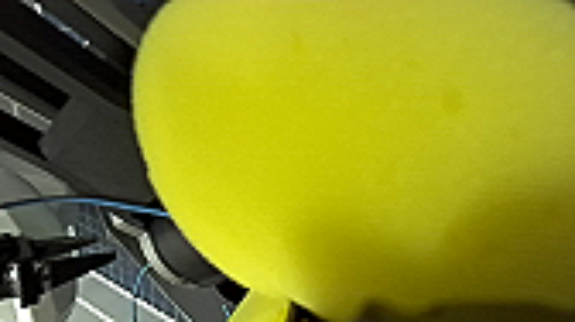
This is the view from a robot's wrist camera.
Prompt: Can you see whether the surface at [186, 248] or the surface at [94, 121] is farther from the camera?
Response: the surface at [186, 248]

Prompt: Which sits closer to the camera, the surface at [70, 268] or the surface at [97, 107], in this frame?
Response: the surface at [97, 107]

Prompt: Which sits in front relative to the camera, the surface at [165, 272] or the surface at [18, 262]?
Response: the surface at [165, 272]

